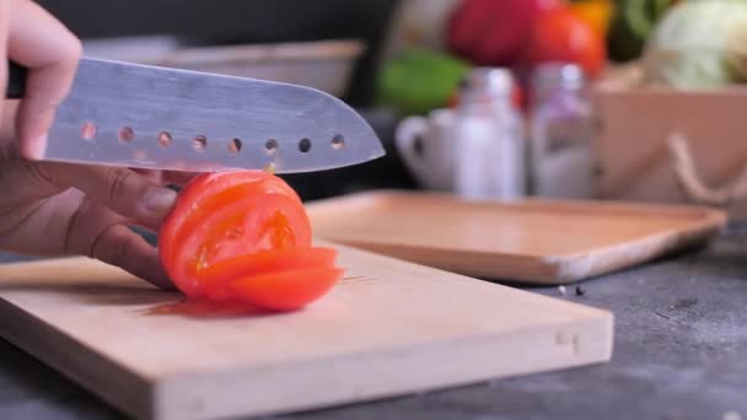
Depth to the green vegetable at (419, 81), please. (Unit: meters) 1.503
Depth to the white shaker at (488, 138), please. (Unit: meters) 1.268
Depth to the salt shaker at (560, 133), please. (Unit: meters) 1.313
Depth to the knife at (198, 123), please. (Unit: meters) 0.836
Depth to the tomato at (240, 236), please. (Unit: meters) 0.820
Depth to point (579, 258), please. (Unit: meters) 0.940
what is distance of point (203, 345) to the camera
(Unit: meters) 0.757
How far is it from the tomato at (240, 236) over to point (661, 355)? (Unit: meters) 0.206
